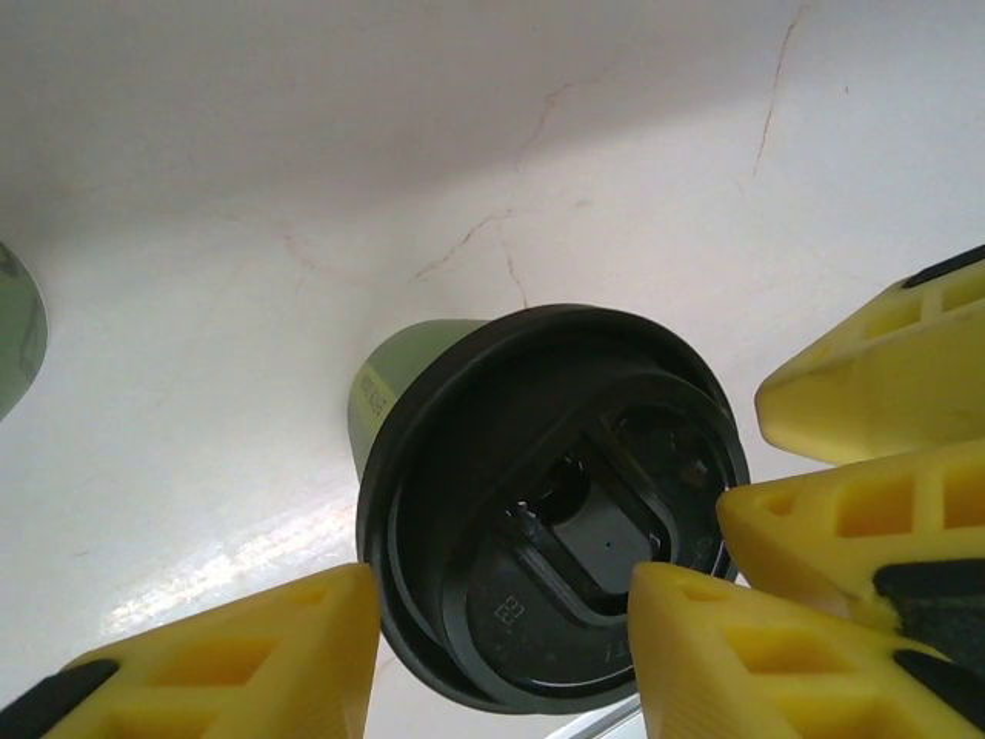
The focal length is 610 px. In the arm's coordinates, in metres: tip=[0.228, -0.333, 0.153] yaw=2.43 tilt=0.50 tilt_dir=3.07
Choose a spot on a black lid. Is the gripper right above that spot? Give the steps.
Black lid: pixel (562, 450)
Spot straight below the gripper: (481, 568)
Offset right in the image ≈ 0.015 m
Offset up in the image ≈ 0.019 m
Image right, in the arm's axes = (cos(yaw), sin(yaw)) = (cos(2.43), sin(2.43)) = (-0.757, 0.653)
Image up, in the arm's axes = (-sin(yaw), cos(yaw)) = (-0.653, -0.757)
Move = offset right · image right + offset up · image up = 0.015 · (-0.757, 0.653) + 0.019 · (-0.653, -0.757) = (-0.024, -0.005) m
New position = tip + move = (0.228, -0.333) + (-0.024, -0.005) = (0.204, -0.338) m
Length of the move = √((-0.024)² + (-0.005)²) = 0.025 m
Lined up (within 0.02 m)? 0.025 ≥ 0.02, so no
